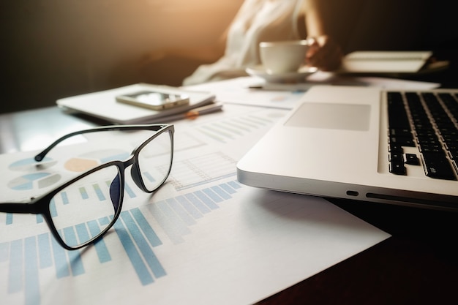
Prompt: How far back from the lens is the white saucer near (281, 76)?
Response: 85 centimeters

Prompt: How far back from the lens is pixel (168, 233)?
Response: 41 centimeters

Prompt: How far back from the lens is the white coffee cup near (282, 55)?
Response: 85 centimeters

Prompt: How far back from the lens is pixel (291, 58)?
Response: 85 centimeters

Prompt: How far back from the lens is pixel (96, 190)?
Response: 47 centimeters

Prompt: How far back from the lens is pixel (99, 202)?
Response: 45 centimeters

